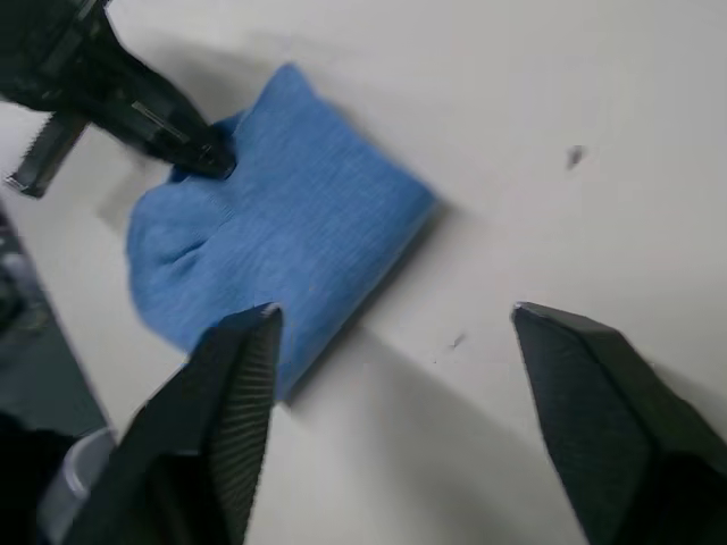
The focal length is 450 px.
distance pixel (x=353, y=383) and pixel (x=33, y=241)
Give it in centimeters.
20.9cm
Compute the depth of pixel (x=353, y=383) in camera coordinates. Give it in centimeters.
12.6cm
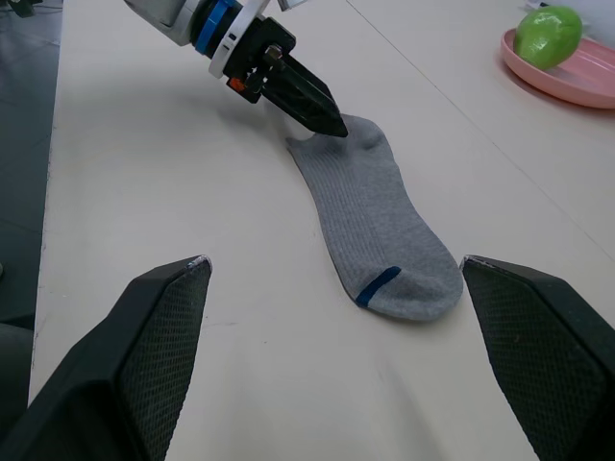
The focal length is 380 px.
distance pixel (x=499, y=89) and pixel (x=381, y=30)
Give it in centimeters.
17.8cm
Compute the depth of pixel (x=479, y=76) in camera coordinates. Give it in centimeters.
45.3cm
